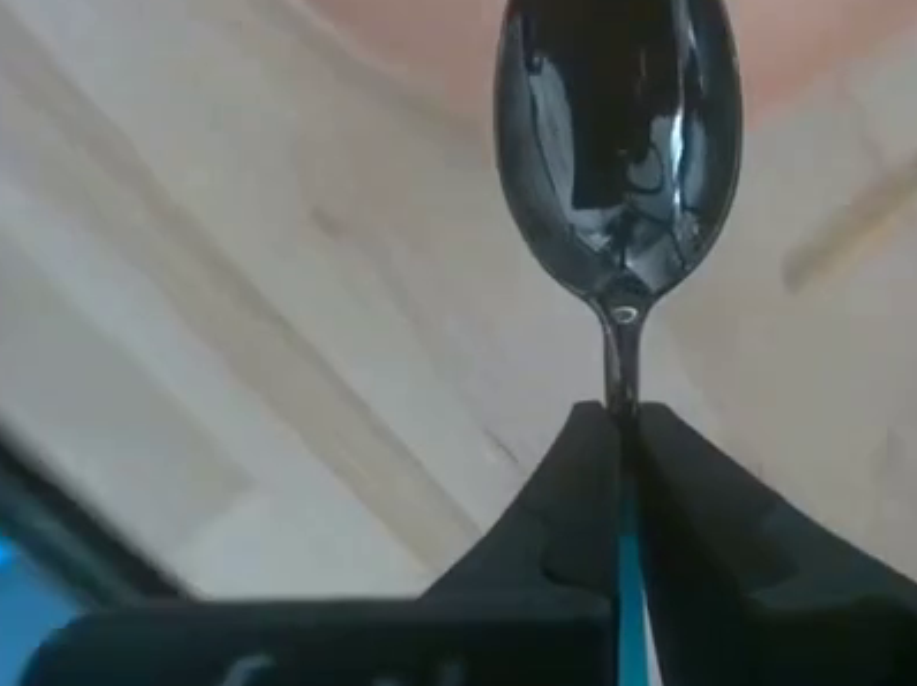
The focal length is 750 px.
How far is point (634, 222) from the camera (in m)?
0.10
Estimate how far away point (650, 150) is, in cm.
10.0
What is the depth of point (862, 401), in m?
0.27
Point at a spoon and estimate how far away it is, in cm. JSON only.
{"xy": [618, 74], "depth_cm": 9.8}
